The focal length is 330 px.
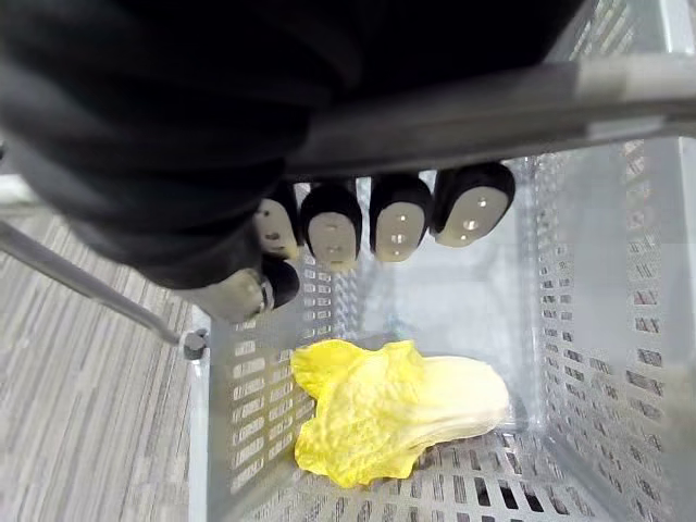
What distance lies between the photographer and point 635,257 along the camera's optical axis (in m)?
0.15

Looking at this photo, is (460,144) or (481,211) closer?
(460,144)

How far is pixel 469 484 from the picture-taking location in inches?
9.09

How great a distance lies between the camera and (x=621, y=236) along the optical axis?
157mm

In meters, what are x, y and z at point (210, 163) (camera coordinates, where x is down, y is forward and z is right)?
(-0.017, 0.052, -0.020)

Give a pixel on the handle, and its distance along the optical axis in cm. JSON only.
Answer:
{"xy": [511, 104], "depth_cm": 5.8}

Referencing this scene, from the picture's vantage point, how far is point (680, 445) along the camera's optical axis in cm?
12.0

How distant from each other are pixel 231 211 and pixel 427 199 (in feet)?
0.16

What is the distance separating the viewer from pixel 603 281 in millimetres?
178

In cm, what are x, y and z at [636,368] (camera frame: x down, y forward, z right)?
(4.3, 14.9, 13.6)

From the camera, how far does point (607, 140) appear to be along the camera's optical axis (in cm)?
6.2

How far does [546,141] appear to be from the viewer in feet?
0.20

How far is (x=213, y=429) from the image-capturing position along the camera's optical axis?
182 mm

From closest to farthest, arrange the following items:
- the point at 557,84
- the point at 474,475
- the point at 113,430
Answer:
the point at 557,84
the point at 474,475
the point at 113,430

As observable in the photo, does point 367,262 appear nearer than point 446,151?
No

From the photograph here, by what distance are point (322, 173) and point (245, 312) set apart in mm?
50

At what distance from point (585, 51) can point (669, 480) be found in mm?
203

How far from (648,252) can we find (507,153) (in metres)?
0.12
